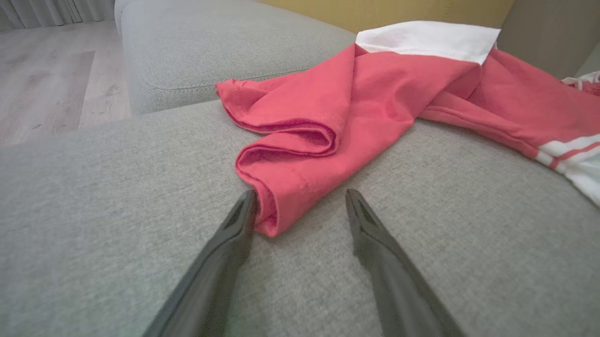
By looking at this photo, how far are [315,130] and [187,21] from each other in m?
0.578

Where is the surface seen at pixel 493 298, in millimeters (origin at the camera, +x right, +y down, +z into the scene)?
(71, 44, 81)

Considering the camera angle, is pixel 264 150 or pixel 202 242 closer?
pixel 202 242

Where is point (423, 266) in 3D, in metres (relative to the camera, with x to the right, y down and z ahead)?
(0.049, 0.035, 0.089)

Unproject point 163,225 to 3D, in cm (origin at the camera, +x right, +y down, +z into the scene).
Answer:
(-6.0, 2.1, 10.0)

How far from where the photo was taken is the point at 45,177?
12.5 centimetres

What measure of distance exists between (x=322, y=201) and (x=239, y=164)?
0.048m

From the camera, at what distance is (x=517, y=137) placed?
0.143 metres

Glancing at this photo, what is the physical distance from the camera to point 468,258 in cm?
9.2

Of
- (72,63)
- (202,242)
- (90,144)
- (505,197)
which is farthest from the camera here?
(72,63)

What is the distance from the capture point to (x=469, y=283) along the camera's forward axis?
0.085 metres

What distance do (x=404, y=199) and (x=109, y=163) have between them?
169 millimetres

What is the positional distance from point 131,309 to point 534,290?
0.148 m

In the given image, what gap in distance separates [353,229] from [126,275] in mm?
87

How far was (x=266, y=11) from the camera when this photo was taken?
0.605 metres

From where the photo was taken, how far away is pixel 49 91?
1.041 metres

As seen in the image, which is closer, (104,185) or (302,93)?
(104,185)

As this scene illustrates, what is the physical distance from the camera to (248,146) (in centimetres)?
12.1

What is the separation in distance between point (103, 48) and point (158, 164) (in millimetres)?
2086

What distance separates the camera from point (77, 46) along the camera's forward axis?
1.577 metres

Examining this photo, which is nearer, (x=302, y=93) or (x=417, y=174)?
(x=417, y=174)

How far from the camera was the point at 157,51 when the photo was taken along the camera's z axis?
1.343ft

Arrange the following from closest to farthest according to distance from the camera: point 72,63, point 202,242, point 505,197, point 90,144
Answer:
point 202,242 → point 505,197 → point 90,144 → point 72,63
